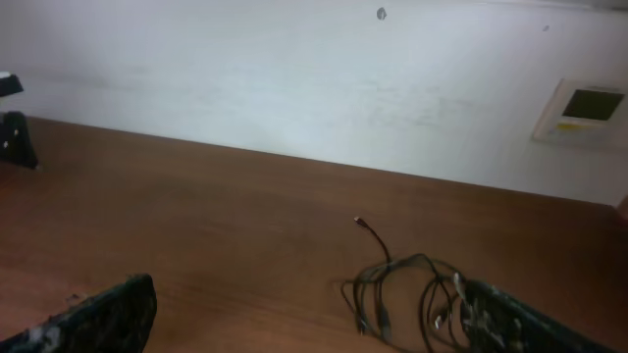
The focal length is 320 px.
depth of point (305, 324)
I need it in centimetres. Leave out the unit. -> 44
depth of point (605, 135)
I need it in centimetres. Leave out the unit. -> 61
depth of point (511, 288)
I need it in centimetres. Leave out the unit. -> 51
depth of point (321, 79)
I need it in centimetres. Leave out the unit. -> 66
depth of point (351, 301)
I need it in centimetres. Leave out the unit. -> 48
